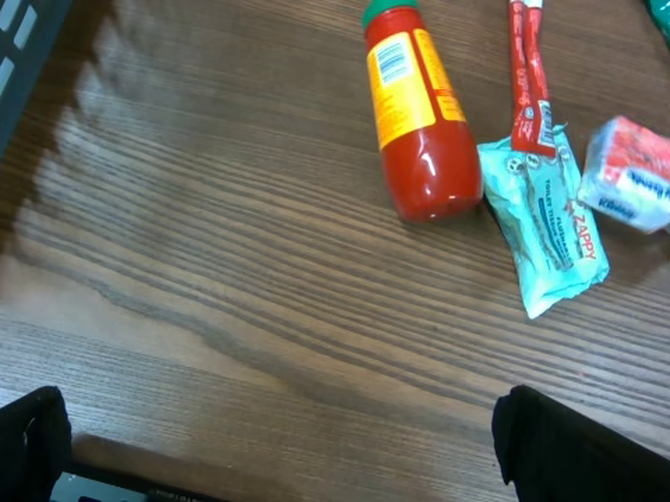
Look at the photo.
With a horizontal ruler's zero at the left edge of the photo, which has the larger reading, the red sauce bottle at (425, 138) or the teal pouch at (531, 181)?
the teal pouch
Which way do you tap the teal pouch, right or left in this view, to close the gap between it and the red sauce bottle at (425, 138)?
left
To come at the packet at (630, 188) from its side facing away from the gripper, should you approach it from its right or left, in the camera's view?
right
